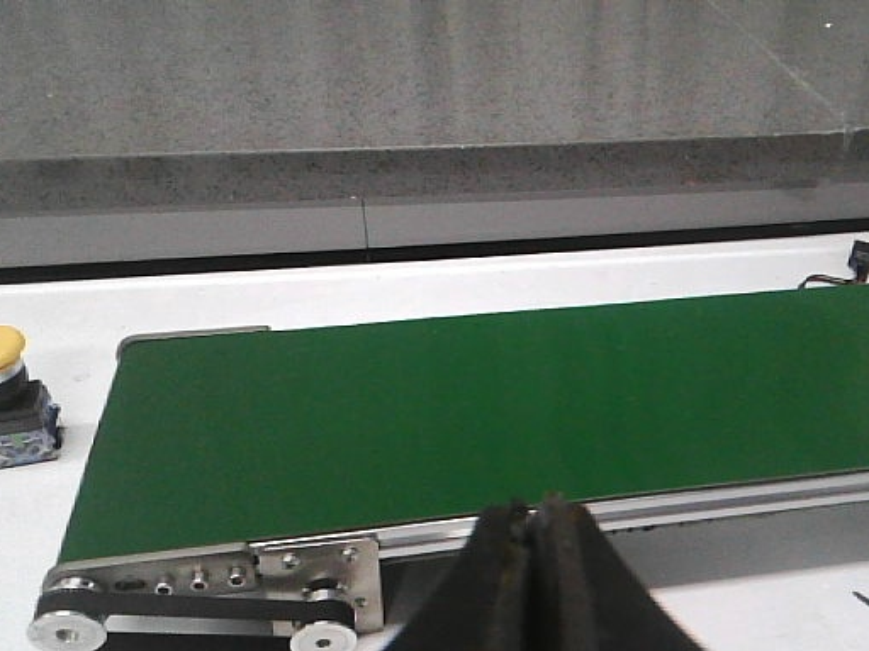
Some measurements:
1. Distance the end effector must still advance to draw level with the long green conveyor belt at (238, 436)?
27.2 centimetres
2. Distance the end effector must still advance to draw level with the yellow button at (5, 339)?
32.9 centimetres
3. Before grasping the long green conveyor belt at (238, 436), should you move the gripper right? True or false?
False
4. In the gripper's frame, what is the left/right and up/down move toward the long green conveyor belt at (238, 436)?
Left 13.7 centimetres, down 9.8 centimetres
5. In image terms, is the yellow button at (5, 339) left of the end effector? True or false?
True
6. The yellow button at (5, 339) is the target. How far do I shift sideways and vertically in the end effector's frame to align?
Left 27.3 centimetres, down 6.8 centimetres
